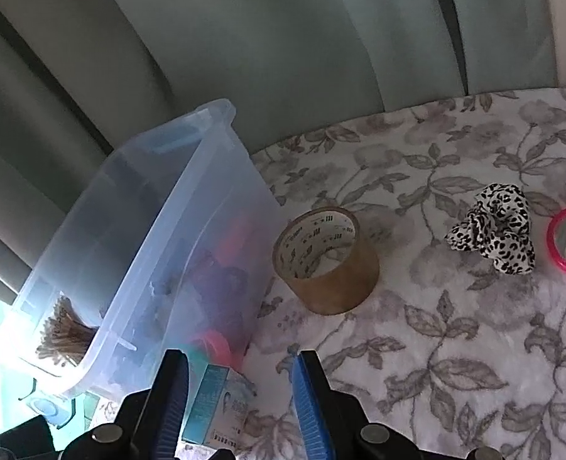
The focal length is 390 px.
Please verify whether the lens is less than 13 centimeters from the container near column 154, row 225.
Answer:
No
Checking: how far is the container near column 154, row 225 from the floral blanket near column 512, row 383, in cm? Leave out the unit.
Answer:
28.4
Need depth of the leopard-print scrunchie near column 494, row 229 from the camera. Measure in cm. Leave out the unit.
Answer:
27.1
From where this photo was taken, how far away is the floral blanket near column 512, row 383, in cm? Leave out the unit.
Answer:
22.4
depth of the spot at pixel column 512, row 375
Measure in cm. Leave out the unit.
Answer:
22.8
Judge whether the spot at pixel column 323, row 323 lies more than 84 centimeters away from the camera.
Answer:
No
